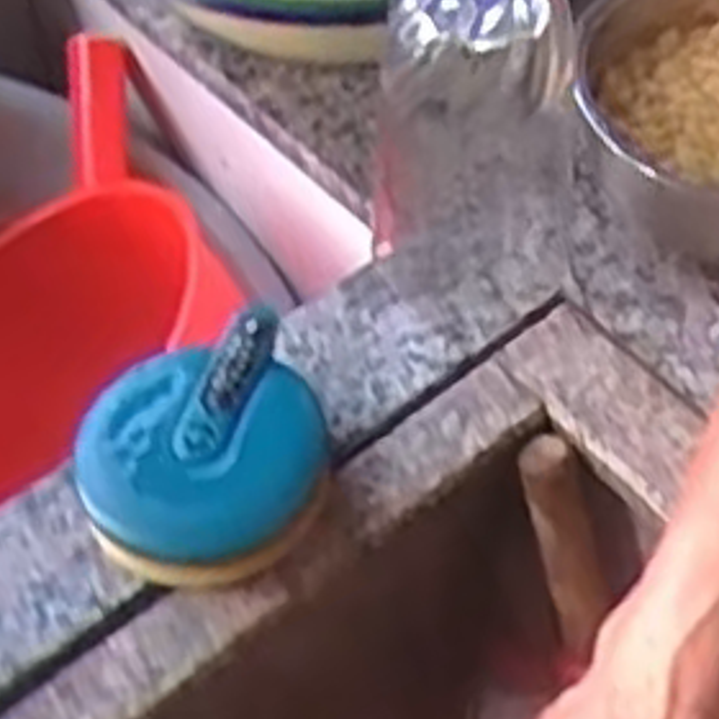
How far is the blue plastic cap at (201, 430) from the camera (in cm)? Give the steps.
Edges: (88, 522), (322, 406)
Real size: about 9.2 cm
Size in the image = sqrt((322 - 88)^2 + (522 - 406)^2) = 261 px
Focal length: about 1500 px
Distance from the camera = focal length * real size / size in the image = 1500 * 9.2 / 261 = 52.9 cm
